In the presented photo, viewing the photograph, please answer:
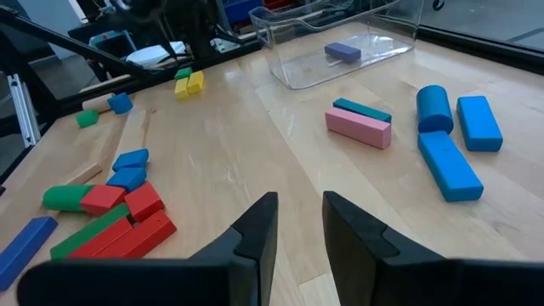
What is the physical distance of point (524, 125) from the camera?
0.261 meters

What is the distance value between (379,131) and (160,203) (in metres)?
0.231

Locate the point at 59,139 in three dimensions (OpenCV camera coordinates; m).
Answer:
(-0.400, -0.026, 0.506)

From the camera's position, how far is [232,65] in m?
0.610

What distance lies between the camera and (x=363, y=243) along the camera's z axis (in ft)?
0.220

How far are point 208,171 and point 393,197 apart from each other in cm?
20.1

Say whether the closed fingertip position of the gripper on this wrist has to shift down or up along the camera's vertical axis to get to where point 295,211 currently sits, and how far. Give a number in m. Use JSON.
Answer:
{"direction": "down", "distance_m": 0.032}

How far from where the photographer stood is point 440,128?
263mm

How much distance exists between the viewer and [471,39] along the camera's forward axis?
15.34 inches

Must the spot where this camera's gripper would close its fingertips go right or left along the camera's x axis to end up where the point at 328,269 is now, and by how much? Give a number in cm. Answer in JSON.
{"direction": "right", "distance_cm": 2.8}

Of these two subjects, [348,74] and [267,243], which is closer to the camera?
[267,243]

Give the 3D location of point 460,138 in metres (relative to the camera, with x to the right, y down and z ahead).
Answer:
(0.182, -0.016, 0.268)

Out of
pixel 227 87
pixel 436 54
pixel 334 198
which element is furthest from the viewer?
pixel 227 87

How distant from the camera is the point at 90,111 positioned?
0.530 m

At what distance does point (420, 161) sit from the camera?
0.842 ft

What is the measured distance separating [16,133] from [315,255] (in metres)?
0.706

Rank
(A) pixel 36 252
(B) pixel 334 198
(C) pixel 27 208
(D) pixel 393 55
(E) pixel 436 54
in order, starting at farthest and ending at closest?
1. (D) pixel 393 55
2. (E) pixel 436 54
3. (C) pixel 27 208
4. (A) pixel 36 252
5. (B) pixel 334 198

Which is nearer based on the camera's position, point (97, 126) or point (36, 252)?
point (36, 252)

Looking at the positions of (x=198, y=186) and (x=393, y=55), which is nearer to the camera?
(x=198, y=186)

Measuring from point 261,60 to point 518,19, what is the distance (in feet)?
10.189

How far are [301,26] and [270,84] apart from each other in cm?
11.6

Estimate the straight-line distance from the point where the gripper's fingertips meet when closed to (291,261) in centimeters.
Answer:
11.7

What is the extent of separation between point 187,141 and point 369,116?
245mm

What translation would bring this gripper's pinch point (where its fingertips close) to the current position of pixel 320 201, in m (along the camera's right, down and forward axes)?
(0.031, 0.024, 0.138)

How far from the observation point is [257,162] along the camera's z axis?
0.314 metres

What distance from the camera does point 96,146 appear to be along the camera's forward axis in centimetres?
44.6

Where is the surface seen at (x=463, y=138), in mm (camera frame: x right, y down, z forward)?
(182, -14, 263)
